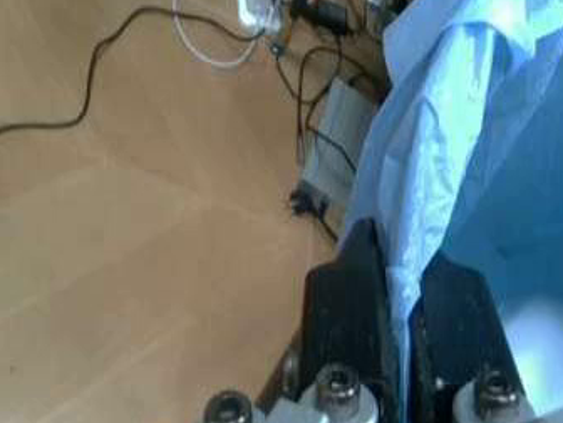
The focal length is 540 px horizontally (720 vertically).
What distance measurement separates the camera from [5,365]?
33.14 inches

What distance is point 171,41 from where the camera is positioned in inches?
47.80

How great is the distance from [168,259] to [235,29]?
0.492 m

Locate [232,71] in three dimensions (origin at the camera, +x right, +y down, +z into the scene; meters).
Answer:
(-0.103, -0.229, 1.234)

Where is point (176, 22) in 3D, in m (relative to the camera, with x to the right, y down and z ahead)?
(-0.223, -0.307, 1.242)

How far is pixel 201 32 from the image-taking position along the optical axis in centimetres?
125.4

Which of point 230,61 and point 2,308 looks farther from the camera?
point 230,61

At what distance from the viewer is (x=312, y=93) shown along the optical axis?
4.220 ft

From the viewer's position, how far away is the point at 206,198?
107.3 centimetres

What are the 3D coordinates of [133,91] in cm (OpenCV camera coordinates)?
(-28.7, -17.6, 112.6)

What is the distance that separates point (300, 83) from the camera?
4.227 feet

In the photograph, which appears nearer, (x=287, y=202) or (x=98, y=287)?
(x=98, y=287)

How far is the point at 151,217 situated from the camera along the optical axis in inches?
40.12

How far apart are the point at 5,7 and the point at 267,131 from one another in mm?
526

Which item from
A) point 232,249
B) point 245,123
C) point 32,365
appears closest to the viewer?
point 32,365

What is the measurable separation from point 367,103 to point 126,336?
666mm

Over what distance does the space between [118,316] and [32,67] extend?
0.410 m

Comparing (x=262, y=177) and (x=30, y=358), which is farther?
(x=262, y=177)

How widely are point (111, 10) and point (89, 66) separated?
0.130 m

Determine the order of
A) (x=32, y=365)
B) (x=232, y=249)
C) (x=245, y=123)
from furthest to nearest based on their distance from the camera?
(x=245, y=123)
(x=232, y=249)
(x=32, y=365)

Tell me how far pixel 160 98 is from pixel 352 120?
410mm

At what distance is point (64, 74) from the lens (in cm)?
109.1

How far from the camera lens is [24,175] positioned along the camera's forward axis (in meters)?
0.978
